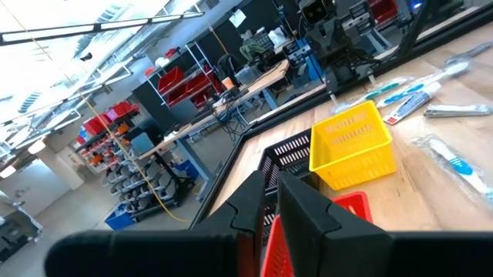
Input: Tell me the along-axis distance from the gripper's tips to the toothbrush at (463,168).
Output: The toothbrush at (463,168): 6.1 in.
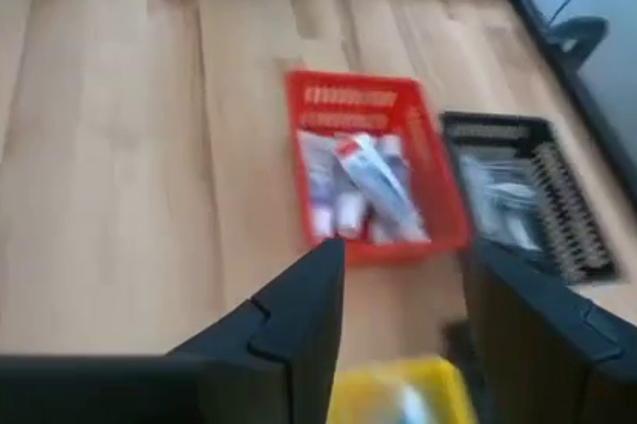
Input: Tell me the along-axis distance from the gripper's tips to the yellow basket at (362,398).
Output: The yellow basket at (362,398): 4.7 in.
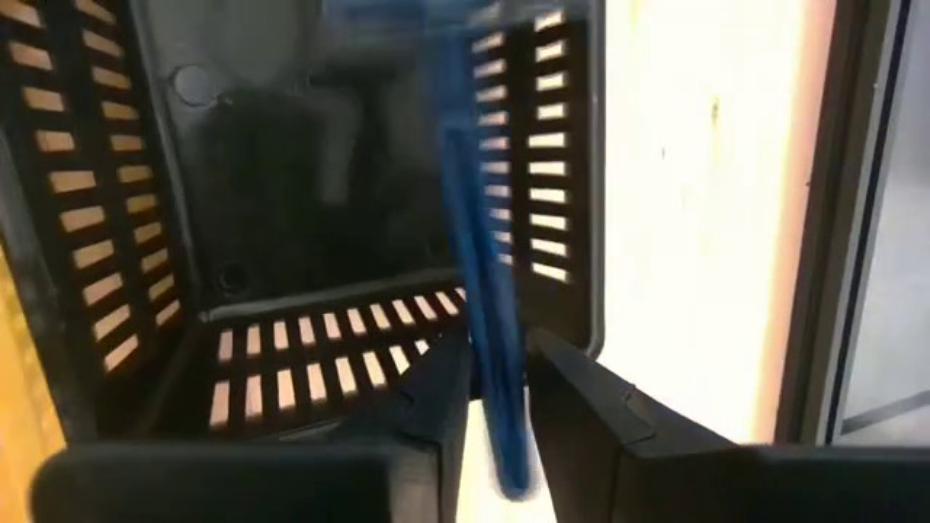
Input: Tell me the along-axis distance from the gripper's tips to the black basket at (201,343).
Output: The black basket at (201,343): 0.5 in.
